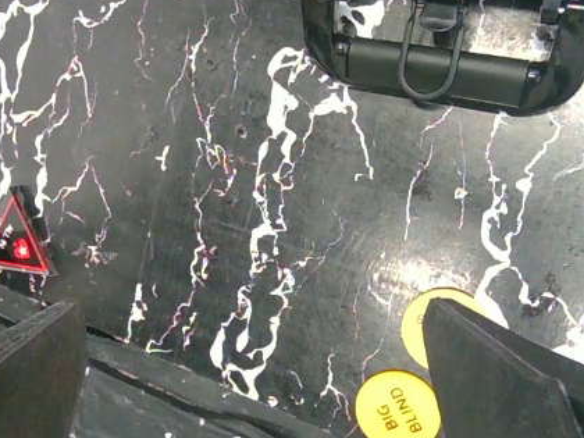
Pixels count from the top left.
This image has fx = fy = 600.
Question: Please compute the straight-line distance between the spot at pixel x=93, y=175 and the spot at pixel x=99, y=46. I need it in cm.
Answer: I'd say 8.5 centimetres.

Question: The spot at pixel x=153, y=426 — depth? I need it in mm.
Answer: I'd say 416 millimetres.

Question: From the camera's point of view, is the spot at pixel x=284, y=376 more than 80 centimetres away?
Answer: No

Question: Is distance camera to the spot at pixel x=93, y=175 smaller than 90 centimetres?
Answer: Yes

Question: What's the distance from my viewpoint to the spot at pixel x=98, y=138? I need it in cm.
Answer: 40.1 centimetres, roughly.

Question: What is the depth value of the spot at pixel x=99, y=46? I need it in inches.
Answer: 15.5 inches or so.

